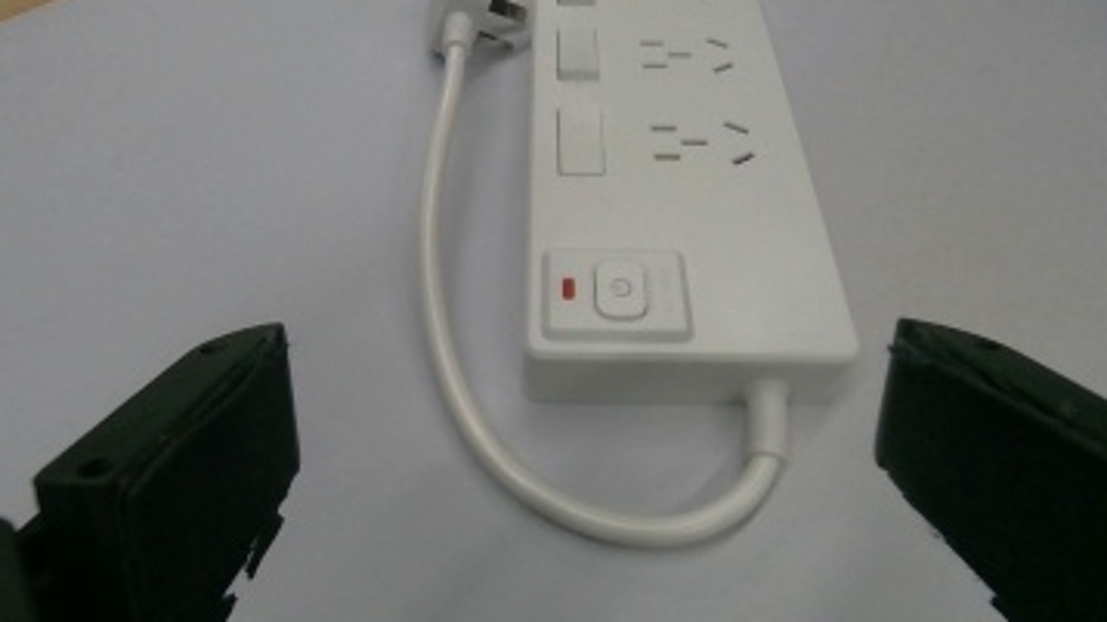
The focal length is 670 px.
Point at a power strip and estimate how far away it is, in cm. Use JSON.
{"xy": [688, 304], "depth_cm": 17.7}
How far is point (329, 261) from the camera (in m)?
0.218
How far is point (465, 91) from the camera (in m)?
0.265
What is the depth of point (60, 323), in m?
0.207
